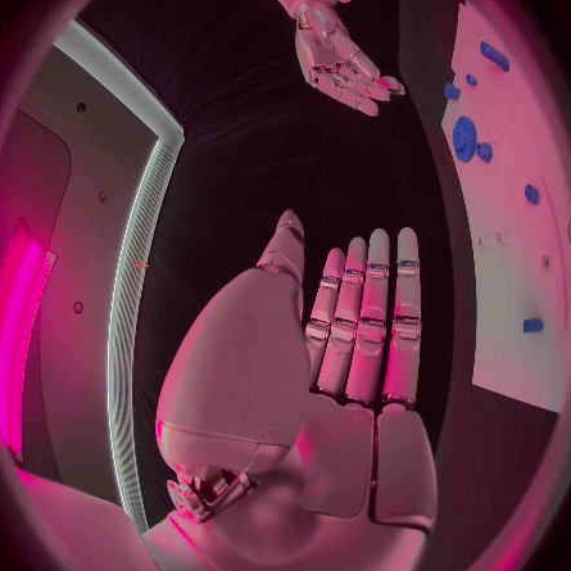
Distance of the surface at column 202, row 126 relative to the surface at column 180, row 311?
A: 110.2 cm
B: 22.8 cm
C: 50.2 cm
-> A
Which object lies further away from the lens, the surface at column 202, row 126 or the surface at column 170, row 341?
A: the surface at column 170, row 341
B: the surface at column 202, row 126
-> B
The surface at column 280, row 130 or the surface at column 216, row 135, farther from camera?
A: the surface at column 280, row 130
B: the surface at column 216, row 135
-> B
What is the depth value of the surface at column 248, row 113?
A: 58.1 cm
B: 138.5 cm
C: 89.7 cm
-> C
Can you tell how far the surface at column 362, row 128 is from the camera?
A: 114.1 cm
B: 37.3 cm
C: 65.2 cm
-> C
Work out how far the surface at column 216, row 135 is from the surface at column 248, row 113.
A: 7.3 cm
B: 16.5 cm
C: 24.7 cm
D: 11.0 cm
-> C
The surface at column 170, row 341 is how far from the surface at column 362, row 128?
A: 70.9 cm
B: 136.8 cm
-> B
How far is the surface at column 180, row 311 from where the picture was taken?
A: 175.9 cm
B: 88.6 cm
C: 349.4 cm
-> B
